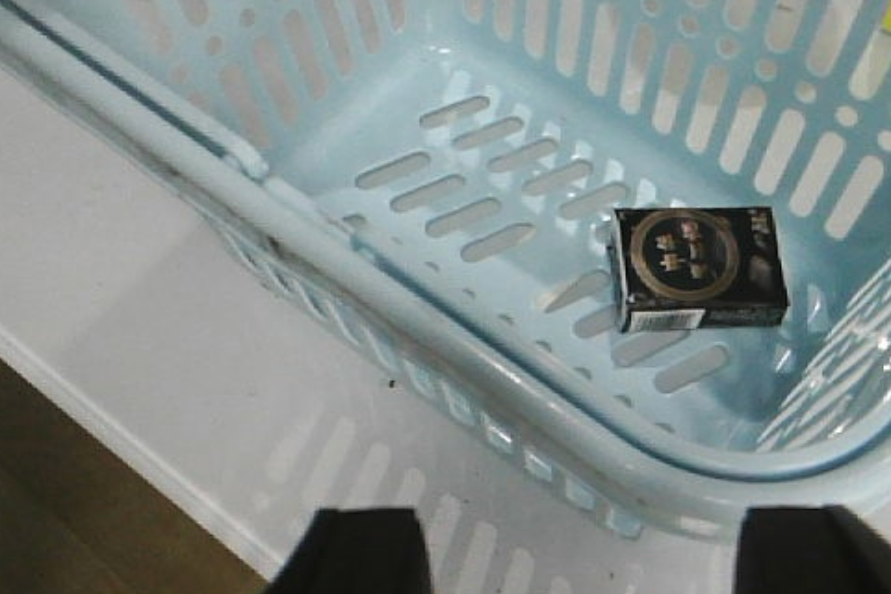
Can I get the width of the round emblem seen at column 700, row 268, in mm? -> Close to 47 mm.
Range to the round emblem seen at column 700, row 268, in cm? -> Somewhere near 39.9 cm.
